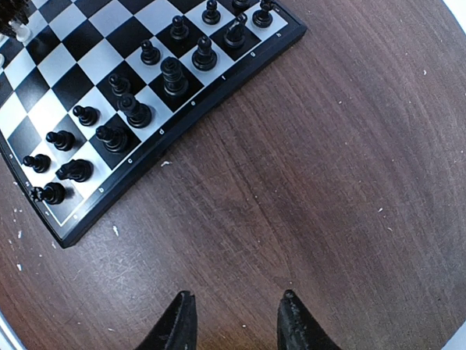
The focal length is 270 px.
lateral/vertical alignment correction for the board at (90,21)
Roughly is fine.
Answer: left 13 cm, up 12 cm
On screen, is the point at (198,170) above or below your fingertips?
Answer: above
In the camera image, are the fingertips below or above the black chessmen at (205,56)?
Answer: below
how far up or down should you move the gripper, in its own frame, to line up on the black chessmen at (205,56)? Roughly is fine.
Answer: up 8 cm
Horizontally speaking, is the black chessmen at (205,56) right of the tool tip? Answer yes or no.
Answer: no
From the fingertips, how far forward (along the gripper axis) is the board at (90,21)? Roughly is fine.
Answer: 16 cm
